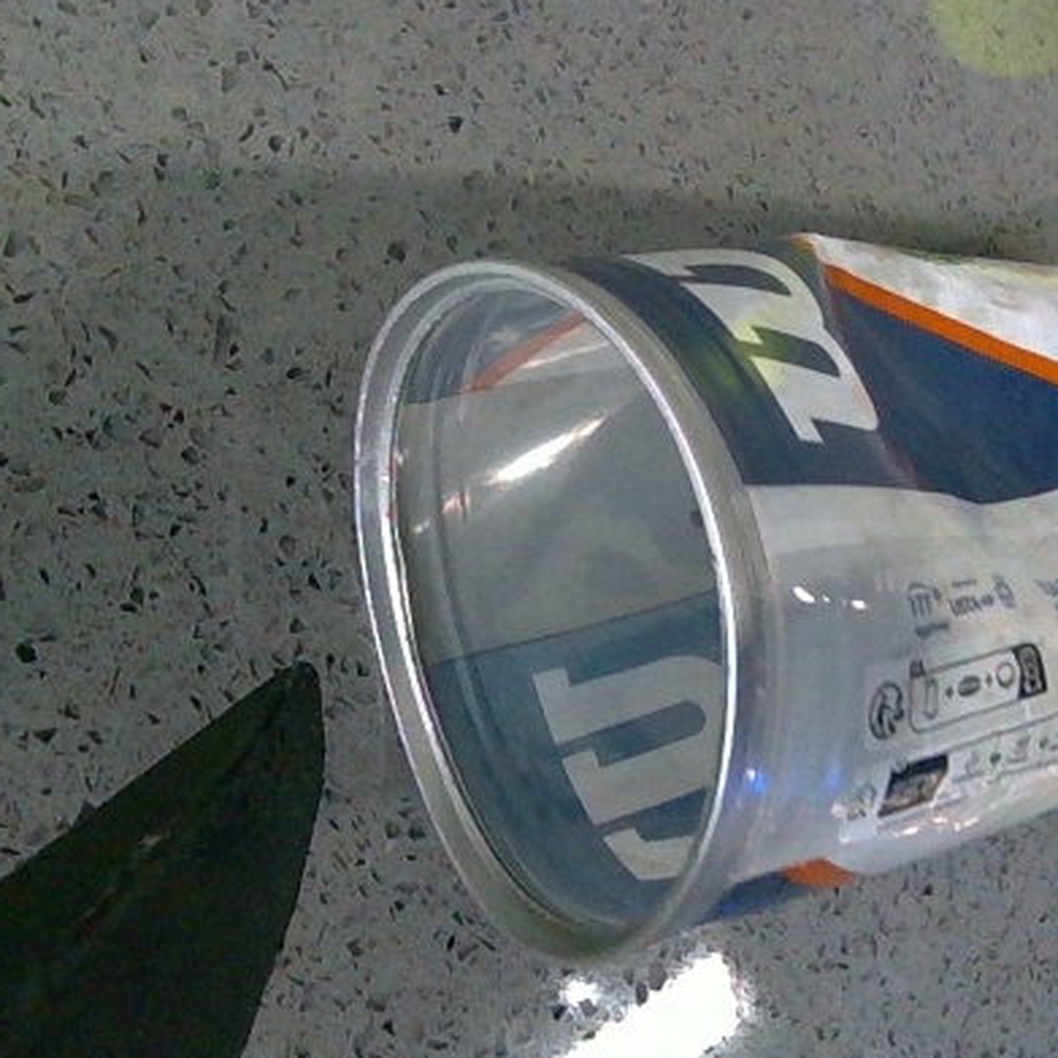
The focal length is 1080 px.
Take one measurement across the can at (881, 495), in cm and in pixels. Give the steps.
Physical span ≈ 8.0 cm
Opposite edges: (800, 237), (986, 828)
Apparent span = sqrt((986 - 800)^2 + (828 - 237)^2) = 620 px
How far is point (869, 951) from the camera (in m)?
0.195
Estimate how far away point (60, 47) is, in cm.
13.6
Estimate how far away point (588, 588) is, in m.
0.162
